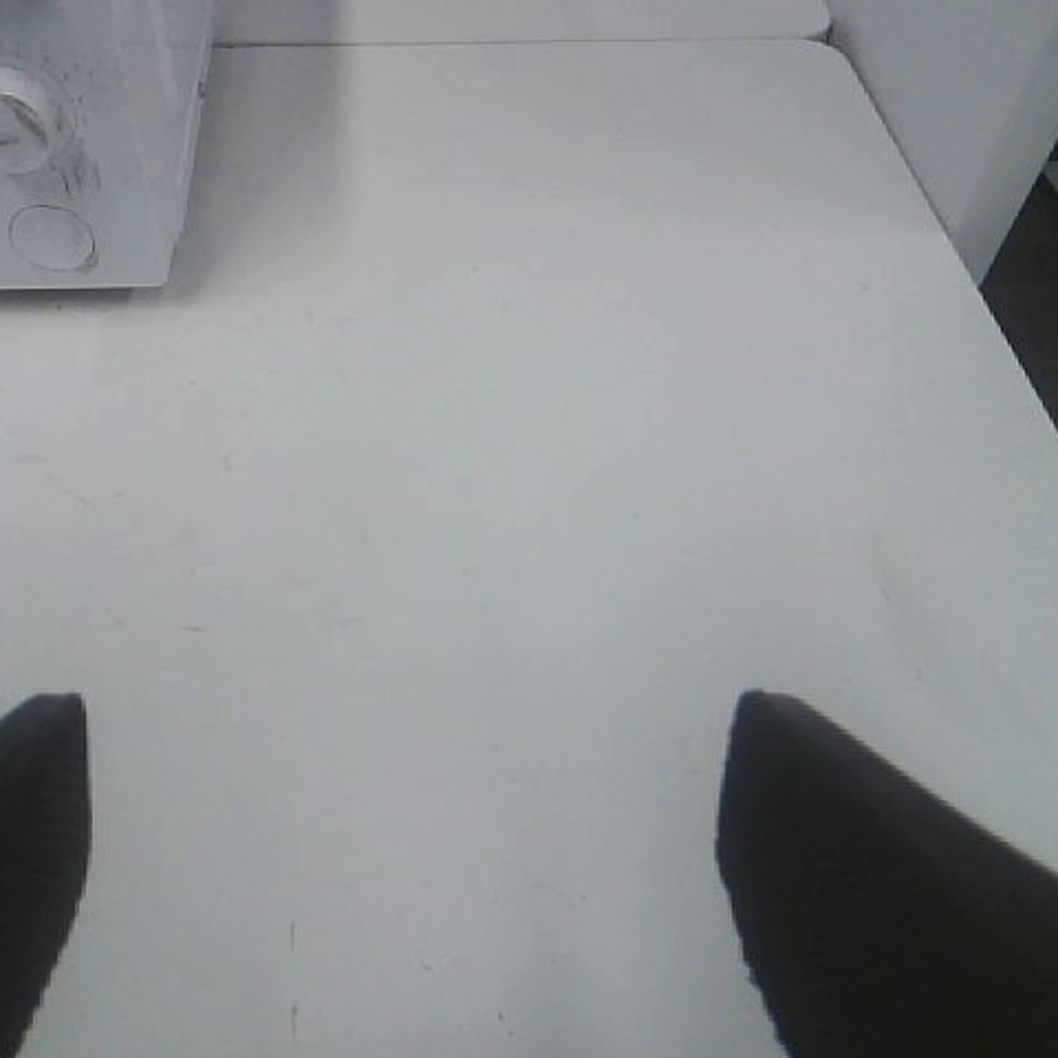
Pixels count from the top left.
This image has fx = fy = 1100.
width across the small round button seen at <54, 241> - 35 millimetres
sensor-to-small round button seen at <54, 241> distance - 490 millimetres
